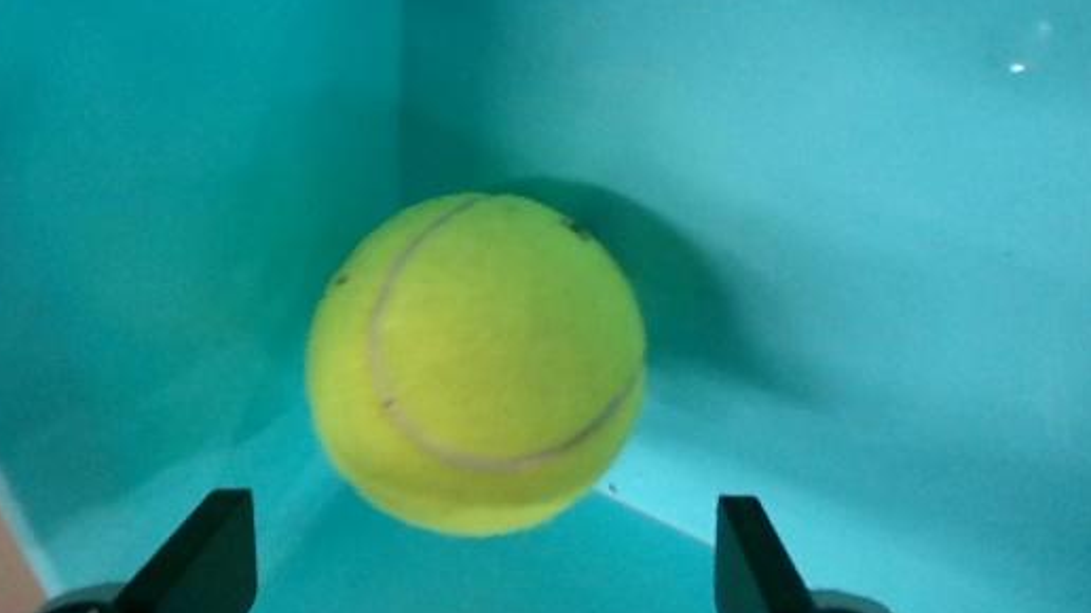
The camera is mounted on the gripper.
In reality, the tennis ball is 2.5 in wide.
